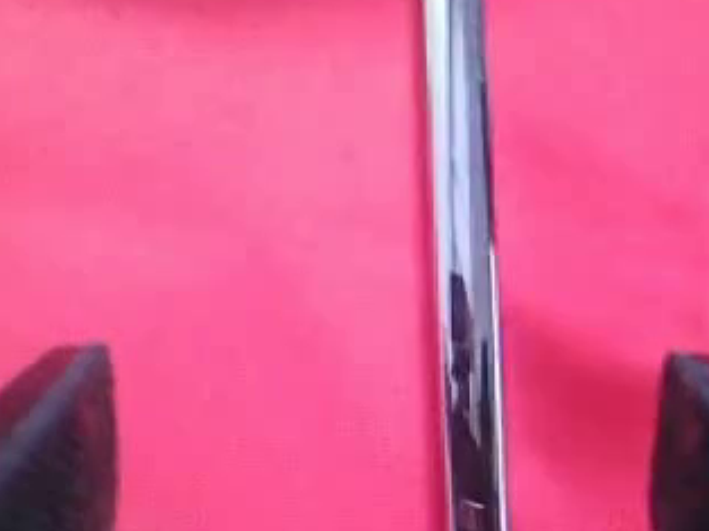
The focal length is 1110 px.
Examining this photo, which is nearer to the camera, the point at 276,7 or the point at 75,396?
the point at 75,396

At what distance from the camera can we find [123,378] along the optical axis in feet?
0.579

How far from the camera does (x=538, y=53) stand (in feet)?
0.597

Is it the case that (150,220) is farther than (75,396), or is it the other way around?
(150,220)

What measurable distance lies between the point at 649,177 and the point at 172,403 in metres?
0.084

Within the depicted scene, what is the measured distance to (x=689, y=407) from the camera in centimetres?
10.9

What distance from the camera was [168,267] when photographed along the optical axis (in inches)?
7.02

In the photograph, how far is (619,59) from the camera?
0.598 feet

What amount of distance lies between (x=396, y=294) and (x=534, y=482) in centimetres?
3.6

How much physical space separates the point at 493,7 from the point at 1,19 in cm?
8.1

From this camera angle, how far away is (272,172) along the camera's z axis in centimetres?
17.9

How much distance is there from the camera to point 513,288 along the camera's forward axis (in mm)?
178

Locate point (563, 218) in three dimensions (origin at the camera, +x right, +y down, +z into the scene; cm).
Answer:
(3.4, -0.8, 17.9)

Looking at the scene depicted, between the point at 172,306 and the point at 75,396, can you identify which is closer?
the point at 75,396

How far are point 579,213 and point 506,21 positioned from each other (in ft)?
0.112

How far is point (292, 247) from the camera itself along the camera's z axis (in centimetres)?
17.8

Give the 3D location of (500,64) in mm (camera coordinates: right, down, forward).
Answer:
(24, -33, 182)

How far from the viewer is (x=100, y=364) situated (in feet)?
0.372

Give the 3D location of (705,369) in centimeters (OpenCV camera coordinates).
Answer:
(3.5, 1.0, 11.3)
